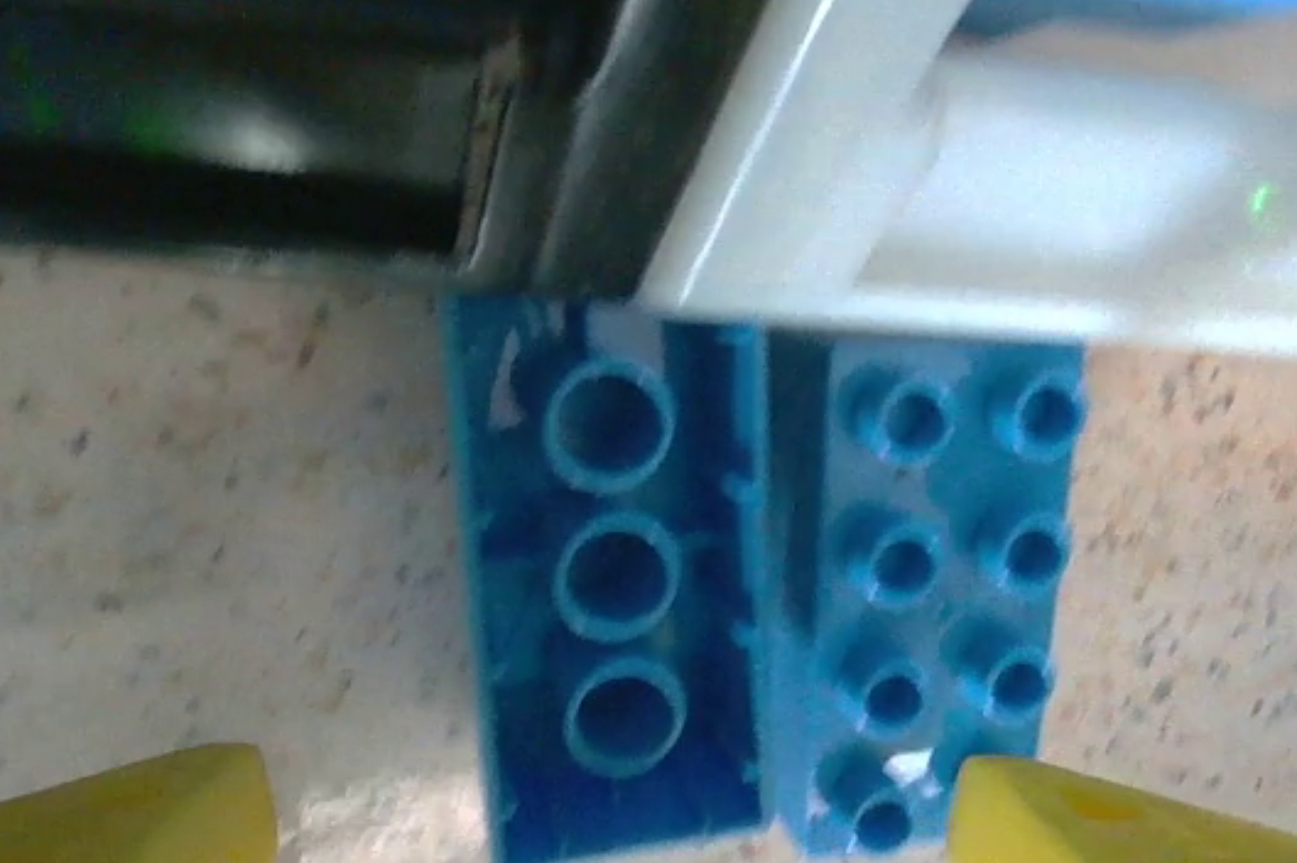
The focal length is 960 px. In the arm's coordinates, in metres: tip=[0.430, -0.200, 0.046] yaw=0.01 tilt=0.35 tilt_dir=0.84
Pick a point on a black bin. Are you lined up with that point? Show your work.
Black bin: at (131, 87)
Going straight down, the gripper lands at: (587, 754)
Offset right in the picture ≈ -0.034 m
Offset up in the picture ≈ 0.063 m
Picture right, in the arm's axes = (cos(yaw), sin(yaw)) = (cos(0.01), sin(0.01)) = (1.000, 0.010)
Picture up, in the arm's axes = (-sin(yaw), cos(yaw)) = (-0.010, 1.000)
Move = offset right * picture right + offset up * picture up = -0.034 * (1.000, 0.010) + 0.063 * (-0.010, 1.000) = (-0.035, 0.063) m
Target = tip + move = (0.430, -0.200) + (-0.035, 0.063) = (0.395, -0.137) m
Distance to move = sqrt((-0.035)^2 + 0.063^2) = 0.072 m
Lined up (within 0.02 m)? 0.072 >= 0.02, so no
